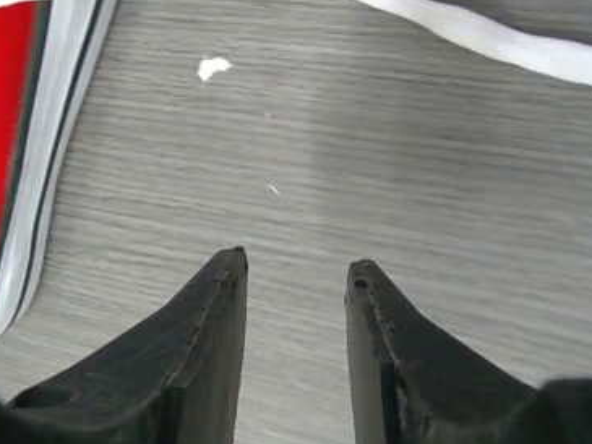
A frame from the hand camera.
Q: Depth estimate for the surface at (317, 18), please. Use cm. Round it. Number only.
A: 17
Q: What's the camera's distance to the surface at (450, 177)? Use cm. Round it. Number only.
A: 18
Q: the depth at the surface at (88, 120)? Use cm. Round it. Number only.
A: 21
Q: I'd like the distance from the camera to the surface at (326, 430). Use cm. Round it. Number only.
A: 23
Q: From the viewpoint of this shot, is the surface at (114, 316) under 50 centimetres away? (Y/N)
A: Y.
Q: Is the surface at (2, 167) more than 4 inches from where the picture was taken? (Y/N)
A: Y.
